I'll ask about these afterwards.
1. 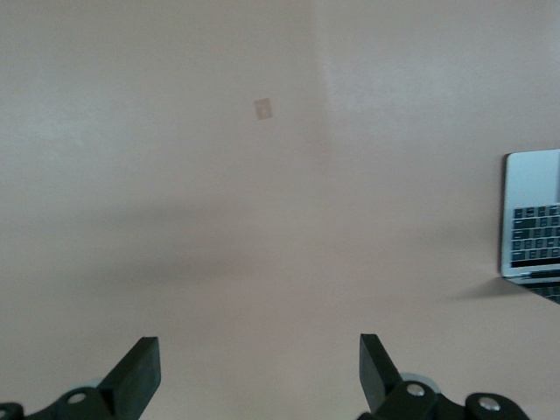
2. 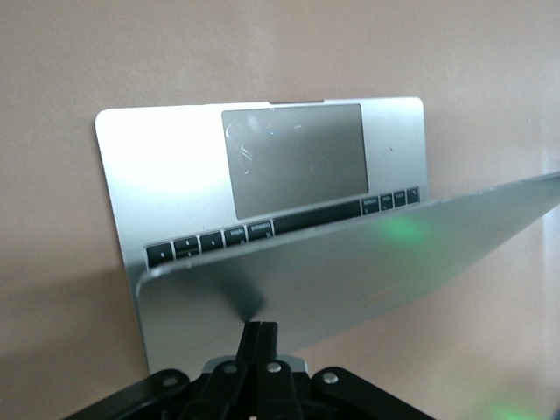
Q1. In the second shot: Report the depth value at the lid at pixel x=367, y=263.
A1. 0.233 m

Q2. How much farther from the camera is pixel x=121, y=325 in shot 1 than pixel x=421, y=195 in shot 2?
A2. 0.228 m

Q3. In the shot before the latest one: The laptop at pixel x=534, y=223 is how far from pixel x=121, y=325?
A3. 0.725 m

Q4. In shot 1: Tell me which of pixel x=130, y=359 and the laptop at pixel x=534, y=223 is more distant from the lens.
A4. the laptop at pixel x=534, y=223

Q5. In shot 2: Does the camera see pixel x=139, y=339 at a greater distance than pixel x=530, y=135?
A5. no

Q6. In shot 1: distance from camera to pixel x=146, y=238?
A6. 0.561 m

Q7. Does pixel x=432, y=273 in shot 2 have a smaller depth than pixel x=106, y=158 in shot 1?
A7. yes

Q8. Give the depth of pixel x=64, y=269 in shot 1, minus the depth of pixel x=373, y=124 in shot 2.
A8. 0.245 m

